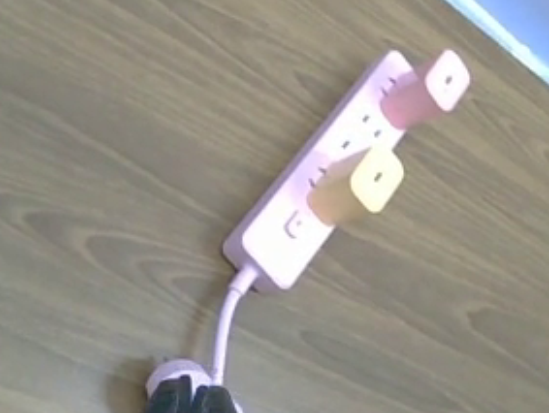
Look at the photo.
(1) Tell me whether the pink plug located at column 437, row 84 is closer to the camera than point column 181, row 363. (yes/no)
Solution: No
(2) Tell me whether point column 513, row 146 is closer to the camera than point column 210, row 326. (yes/no)
Solution: No
(3) Depth check: which is nearer the camera, the pink power strip located at column 274, row 243 or point column 340, row 225?
Solution: pink power strip located at column 274, row 243
(4) I need to know if point column 309, row 282 is closer than 10 inches to the camera. (yes/no)
Solution: No
(5) I want to know how far point column 202, row 272 is from the camera. Give it in inches. Just the number.
Solution: 17.7
(6) What distance is point column 266, row 311 from the camera at? Give it in inches. Just the number.
Solution: 18.5
(7) How long would a straight line from point column 340, row 225 to the pink power strip located at column 274, row 243 be? Give it in inches. Just the number.
Solution: 3.3
